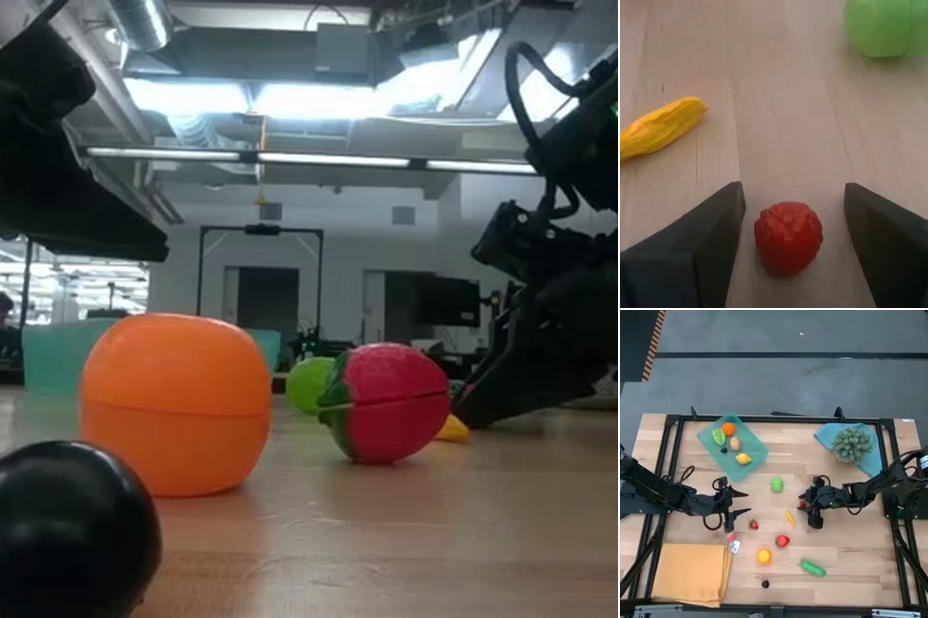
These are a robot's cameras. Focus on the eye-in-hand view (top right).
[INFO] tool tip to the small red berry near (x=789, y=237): 2.4 cm
